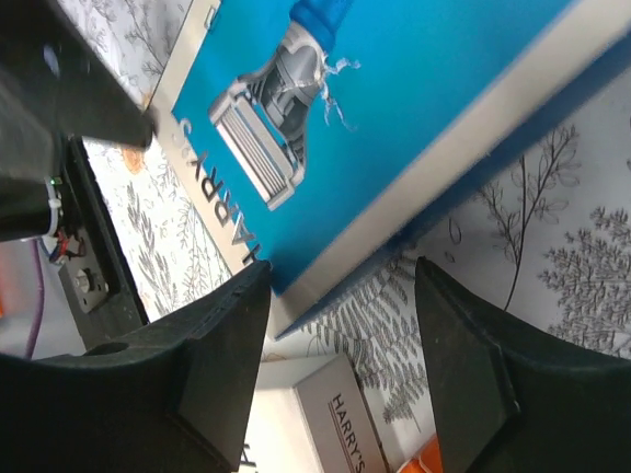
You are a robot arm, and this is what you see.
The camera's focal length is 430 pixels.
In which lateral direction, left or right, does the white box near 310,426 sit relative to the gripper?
left
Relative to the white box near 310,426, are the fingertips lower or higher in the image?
higher
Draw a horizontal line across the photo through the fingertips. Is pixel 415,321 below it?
yes
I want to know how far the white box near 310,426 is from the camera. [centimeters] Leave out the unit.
15.6
